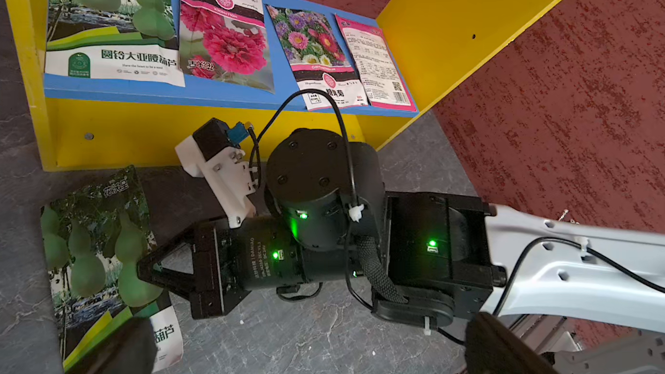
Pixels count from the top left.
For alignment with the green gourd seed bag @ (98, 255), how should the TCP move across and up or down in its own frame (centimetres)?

left 22.0 cm; down 16.2 cm

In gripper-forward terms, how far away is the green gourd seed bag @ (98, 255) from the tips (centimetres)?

19.5 cm

